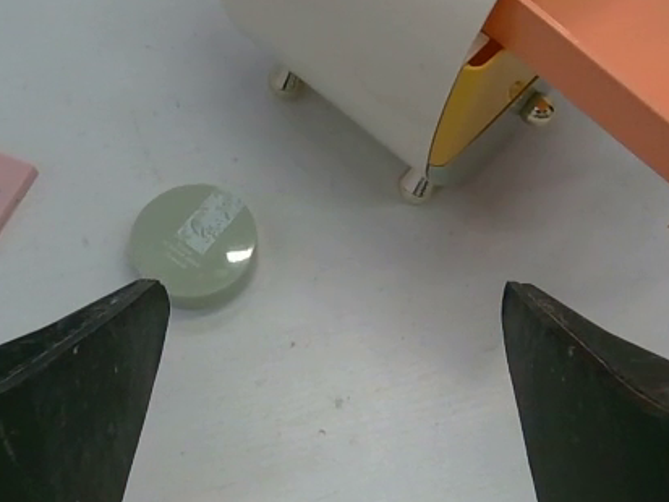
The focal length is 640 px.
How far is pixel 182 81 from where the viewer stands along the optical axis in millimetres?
469

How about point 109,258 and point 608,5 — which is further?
point 109,258

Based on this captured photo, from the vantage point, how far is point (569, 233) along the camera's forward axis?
443 millimetres

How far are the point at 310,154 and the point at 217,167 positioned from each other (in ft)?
0.214

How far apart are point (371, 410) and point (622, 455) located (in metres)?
0.310

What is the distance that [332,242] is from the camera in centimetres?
42.7

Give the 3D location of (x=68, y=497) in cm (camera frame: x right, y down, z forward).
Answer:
(-4.3, 4.0, 10.4)

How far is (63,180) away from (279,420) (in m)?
0.215

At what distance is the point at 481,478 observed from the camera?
1.222 ft

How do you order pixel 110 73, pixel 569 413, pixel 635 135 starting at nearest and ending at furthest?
pixel 569 413, pixel 635 135, pixel 110 73

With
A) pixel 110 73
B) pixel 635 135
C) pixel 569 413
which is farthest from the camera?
pixel 110 73

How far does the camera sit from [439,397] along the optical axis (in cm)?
39.0

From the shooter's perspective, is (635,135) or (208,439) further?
(208,439)

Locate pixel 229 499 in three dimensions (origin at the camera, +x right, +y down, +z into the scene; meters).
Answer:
(-0.058, 0.137, 0.358)

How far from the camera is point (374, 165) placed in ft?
1.485

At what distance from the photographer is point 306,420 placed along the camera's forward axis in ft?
1.242

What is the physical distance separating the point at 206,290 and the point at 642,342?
283 mm

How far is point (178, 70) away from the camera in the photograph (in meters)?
0.473

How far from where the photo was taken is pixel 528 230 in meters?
0.441

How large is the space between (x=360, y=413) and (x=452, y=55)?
0.216 meters

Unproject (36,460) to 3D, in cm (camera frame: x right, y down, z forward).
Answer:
(-4.3, 3.0, 9.4)

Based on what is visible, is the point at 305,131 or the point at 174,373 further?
the point at 305,131

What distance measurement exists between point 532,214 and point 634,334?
0.105 metres
